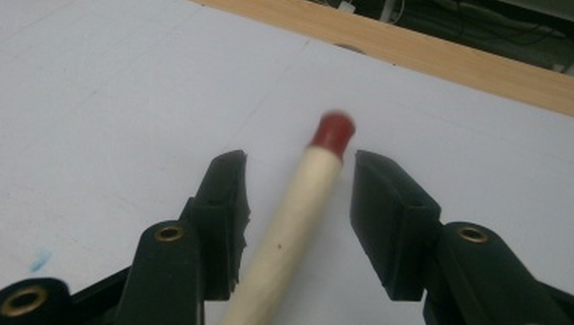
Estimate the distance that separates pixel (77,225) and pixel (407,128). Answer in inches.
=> Roughly 9.1 in in a straight line.
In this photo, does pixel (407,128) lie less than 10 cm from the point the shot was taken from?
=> No
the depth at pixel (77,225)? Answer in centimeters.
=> Its depth is about 19.1 cm.
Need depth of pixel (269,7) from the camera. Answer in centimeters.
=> Depth: 38.7 cm.
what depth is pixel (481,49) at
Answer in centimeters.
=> About 156.0 cm from the camera.
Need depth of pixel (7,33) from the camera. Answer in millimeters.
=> 299 mm or so.
